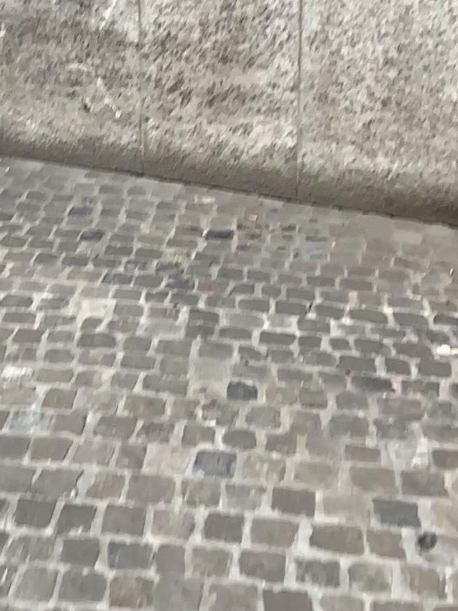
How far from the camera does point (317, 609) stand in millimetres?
2095

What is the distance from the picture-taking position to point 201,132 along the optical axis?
4039 millimetres

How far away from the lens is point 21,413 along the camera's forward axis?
103 inches

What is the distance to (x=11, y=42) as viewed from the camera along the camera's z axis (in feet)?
13.6

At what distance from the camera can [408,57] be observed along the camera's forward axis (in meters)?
3.72

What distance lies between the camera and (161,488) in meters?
2.39

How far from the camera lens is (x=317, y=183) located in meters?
3.97

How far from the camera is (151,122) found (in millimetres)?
4087

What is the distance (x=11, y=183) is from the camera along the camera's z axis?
13.1 ft
